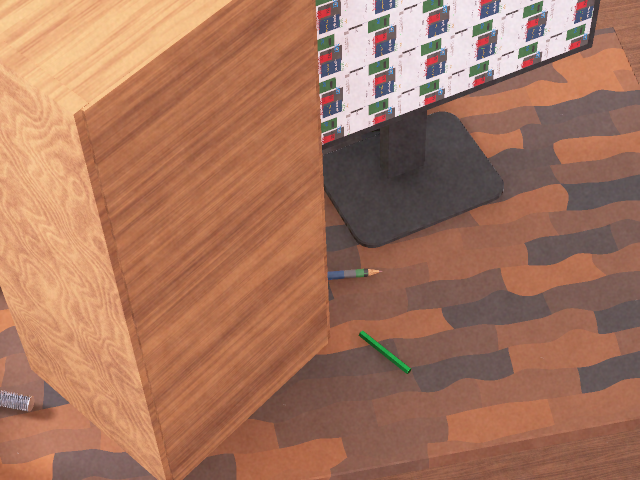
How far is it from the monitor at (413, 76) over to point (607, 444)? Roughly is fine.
~1.1 meters
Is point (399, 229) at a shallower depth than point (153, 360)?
No
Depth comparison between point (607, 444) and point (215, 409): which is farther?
Point (607, 444)
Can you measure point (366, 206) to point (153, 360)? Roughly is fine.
~0.5 meters
